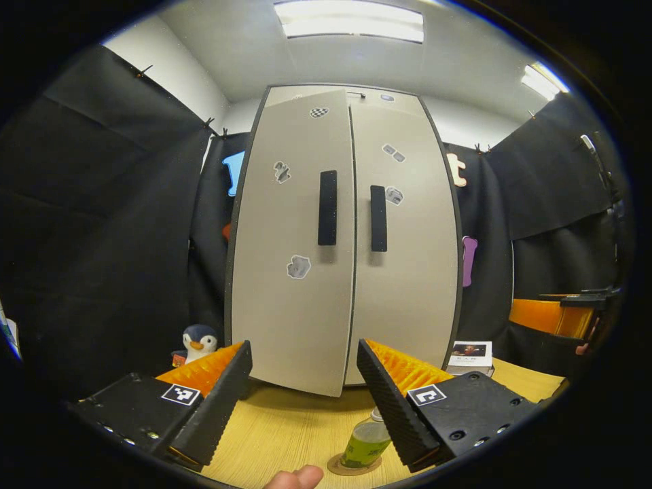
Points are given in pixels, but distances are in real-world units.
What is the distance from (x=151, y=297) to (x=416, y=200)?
1096mm

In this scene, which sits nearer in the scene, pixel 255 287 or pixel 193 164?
pixel 255 287

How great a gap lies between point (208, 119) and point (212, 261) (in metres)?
1.152

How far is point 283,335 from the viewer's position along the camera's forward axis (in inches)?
14.66

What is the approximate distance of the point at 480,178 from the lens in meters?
1.013

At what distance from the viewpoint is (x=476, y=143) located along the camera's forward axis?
3.466 feet

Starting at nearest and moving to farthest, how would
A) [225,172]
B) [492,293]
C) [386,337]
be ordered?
[386,337] → [492,293] → [225,172]

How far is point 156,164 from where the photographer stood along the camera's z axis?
74.7 cm

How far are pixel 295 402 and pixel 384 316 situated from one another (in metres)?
0.367

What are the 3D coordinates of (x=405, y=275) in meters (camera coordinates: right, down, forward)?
(0.155, 0.067, 0.404)

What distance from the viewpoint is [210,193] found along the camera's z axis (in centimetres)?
113.0

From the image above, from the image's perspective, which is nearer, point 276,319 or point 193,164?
point 276,319

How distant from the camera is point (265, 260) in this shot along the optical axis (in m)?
0.415

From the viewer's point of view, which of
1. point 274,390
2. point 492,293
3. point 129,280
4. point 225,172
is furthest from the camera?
point 225,172

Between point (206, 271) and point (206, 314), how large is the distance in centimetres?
27.9

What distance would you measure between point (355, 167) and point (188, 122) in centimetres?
117.5

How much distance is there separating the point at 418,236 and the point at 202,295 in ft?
3.680

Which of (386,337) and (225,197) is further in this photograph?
(225,197)

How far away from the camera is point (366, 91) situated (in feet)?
1.713

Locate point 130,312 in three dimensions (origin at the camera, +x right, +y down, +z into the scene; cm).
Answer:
(-80.5, 31.7, 59.3)

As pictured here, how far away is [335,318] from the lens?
1.156 feet

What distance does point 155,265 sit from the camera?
0.794 m

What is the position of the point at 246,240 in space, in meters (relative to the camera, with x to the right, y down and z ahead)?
(-0.165, -0.011, 0.439)
